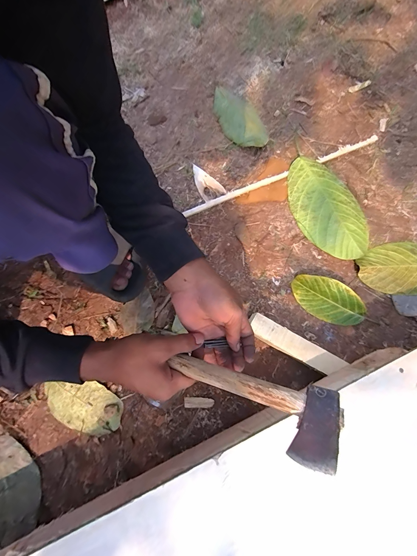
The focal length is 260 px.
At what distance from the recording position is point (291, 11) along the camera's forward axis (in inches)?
26.80

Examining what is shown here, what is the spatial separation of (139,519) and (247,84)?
84.9 centimetres

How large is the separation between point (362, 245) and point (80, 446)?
2.129 ft

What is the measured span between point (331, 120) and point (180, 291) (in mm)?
571

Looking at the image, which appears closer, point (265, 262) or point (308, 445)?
point (308, 445)

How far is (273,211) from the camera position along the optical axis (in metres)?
0.562

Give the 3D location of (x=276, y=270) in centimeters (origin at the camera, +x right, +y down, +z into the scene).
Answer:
(13.8, -1.4, 53.5)

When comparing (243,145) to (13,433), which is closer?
(13,433)

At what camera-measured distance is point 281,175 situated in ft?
1.856

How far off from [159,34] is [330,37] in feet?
1.405

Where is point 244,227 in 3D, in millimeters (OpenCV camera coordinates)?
(76, -106, 550)

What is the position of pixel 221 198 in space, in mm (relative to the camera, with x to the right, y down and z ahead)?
(28, -167, 556)

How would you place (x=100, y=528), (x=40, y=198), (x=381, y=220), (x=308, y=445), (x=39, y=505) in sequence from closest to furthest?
(x=40, y=198), (x=308, y=445), (x=100, y=528), (x=39, y=505), (x=381, y=220)

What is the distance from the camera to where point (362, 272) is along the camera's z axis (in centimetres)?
52.4

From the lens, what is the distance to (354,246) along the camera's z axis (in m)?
0.522

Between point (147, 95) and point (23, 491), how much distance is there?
0.833 meters

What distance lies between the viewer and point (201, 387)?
0.494 metres

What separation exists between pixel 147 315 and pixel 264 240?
0.282 meters

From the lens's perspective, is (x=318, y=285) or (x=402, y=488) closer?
(x=402, y=488)

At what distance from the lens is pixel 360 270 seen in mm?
523

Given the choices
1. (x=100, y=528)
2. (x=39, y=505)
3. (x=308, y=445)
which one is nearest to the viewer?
(x=308, y=445)

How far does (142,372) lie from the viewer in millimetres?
298

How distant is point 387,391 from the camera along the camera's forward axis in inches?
14.65
